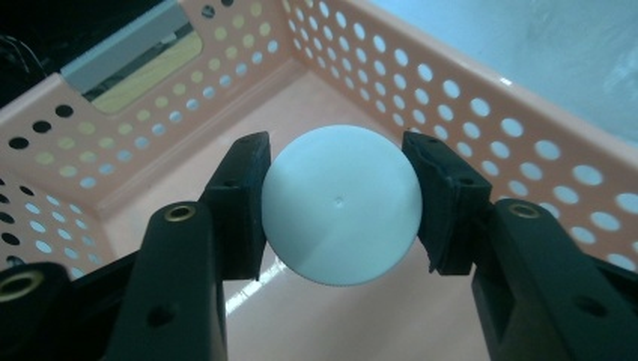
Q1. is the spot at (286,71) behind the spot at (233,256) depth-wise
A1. Yes.

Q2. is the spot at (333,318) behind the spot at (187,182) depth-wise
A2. No.

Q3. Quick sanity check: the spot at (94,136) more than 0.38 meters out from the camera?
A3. No.

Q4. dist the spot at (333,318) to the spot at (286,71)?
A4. 0.185 meters.

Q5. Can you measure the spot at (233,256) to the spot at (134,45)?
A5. 0.180 meters.

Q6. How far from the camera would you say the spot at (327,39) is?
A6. 0.206 meters.

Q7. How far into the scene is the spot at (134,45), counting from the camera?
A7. 0.194 meters.

